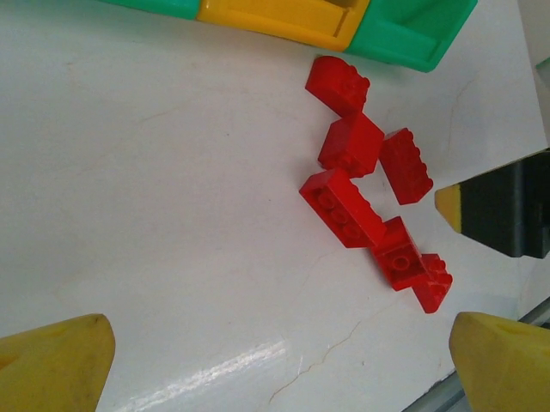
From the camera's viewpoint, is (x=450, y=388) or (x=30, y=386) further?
(x=450, y=388)

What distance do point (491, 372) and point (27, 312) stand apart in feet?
0.600

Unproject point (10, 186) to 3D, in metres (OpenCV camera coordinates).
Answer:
(-0.125, -0.009, 0.158)

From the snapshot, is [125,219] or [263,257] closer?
[125,219]

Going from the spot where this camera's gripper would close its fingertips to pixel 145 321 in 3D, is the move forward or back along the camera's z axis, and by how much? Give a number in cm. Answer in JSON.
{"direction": "forward", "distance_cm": 8.9}

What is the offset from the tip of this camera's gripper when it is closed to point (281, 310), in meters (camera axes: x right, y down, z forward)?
(0.003, 0.037, 0.138)

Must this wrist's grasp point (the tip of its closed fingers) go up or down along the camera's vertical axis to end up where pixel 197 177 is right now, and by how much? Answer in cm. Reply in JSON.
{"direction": "up", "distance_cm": 5.2}

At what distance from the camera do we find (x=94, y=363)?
0.086 metres

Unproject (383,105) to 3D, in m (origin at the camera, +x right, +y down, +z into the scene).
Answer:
(0.104, -0.097, 0.325)

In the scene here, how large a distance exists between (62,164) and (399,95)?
0.304 m

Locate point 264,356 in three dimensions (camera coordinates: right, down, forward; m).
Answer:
(-0.007, 0.099, 0.219)

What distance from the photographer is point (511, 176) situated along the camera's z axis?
0.201 metres

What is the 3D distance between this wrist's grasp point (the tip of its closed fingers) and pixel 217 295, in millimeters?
122

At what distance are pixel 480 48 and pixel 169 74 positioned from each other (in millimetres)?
457

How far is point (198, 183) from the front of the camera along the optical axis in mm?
210

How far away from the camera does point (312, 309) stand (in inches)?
9.68

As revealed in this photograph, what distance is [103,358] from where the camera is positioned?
3.57 inches

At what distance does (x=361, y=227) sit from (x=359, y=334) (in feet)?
0.300

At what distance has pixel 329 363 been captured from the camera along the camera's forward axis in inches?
9.76

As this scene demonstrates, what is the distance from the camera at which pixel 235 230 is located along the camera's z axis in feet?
0.722

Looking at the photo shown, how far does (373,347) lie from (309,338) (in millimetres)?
68

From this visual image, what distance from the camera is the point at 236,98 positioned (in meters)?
0.234

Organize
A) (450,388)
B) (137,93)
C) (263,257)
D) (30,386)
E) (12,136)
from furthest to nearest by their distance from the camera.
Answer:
(450,388), (263,257), (137,93), (12,136), (30,386)

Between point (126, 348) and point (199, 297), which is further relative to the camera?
point (199, 297)

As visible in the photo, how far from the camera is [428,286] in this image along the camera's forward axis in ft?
0.977

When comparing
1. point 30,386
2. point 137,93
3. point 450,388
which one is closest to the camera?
point 30,386
